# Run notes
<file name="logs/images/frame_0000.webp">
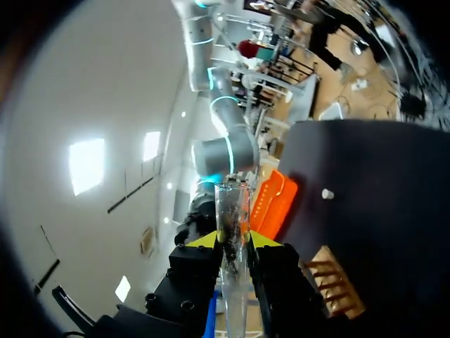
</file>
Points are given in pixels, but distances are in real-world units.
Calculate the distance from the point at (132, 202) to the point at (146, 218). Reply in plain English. Approximately 1.06 m.
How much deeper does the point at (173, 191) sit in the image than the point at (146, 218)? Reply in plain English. About 2.00 m further away.
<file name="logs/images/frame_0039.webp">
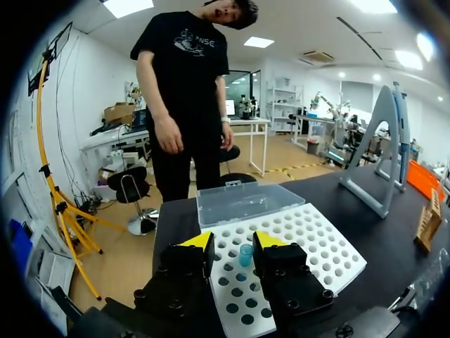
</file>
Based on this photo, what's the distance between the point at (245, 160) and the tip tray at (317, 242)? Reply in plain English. My estimate is 2.42 m.
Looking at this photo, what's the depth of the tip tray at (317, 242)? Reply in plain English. Approximately 0.11 m.
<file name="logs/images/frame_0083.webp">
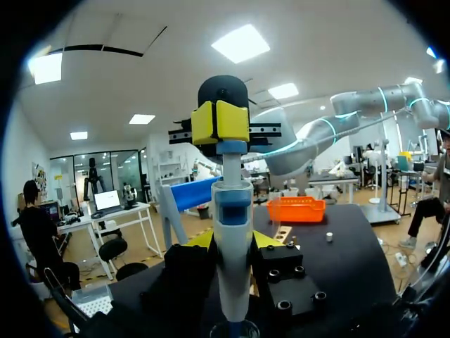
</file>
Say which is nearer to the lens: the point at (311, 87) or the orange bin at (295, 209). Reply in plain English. That's the orange bin at (295, 209).
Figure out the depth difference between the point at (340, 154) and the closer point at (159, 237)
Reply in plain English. About 1.85 m further away.
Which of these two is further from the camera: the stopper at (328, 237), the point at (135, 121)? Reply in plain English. The point at (135, 121).
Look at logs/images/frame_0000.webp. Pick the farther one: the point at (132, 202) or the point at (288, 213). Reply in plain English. Farther: the point at (132, 202)
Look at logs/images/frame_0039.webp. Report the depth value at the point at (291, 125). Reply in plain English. 4.25 m.
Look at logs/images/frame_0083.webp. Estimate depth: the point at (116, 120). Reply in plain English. About 2.72 m.
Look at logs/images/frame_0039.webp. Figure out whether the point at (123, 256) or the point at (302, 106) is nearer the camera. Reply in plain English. The closer one is the point at (123, 256).
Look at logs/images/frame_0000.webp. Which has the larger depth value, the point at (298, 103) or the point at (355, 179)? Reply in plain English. The point at (298, 103) sits farther back.
